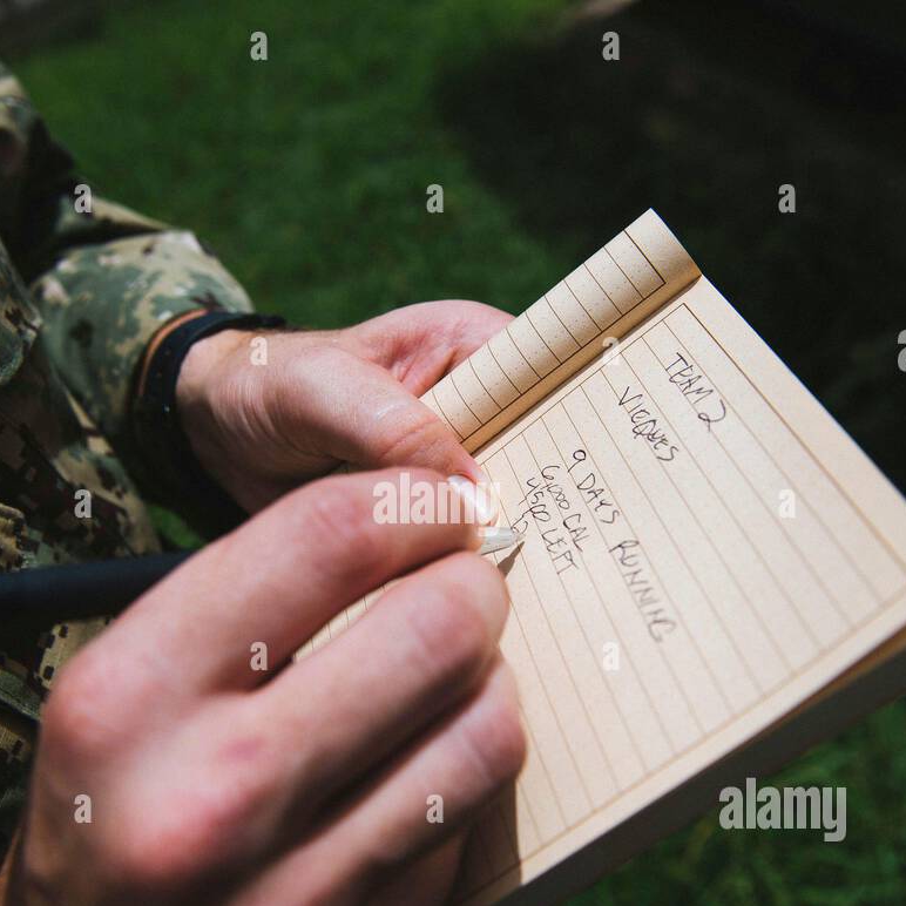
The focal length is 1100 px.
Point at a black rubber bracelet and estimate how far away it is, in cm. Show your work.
Location: (168, 426)
Endpoints: (190, 319), (190, 524)
Span in the image = 524 - 319 = 205 px
Actual span ~ 5.5 cm
Distance = focal length * actual span / span in the image = 1100 * 5.5 / 205 = 29.5 cm
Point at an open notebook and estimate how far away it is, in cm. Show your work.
Location: (671, 570)
Endpoints: (635, 851), (678, 241)
Span in the image = sqrt((678 - 635)**2 + (851 - 241)**2) = 612 px
Actual span ~ 10.5 cm
Distance = focal length * actual span / span in the image = 1100 * 10.5 / 612 = 18.9 cm
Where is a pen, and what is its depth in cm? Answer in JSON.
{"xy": [38, 595], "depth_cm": 20.7}
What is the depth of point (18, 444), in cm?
24.6
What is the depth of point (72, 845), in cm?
16.8
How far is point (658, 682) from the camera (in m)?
0.18
